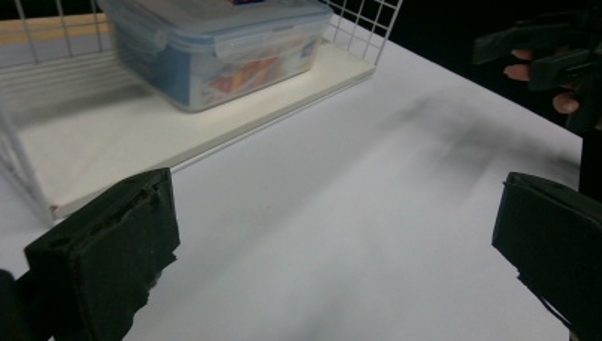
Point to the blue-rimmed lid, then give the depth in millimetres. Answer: x=214, y=42, 233 mm
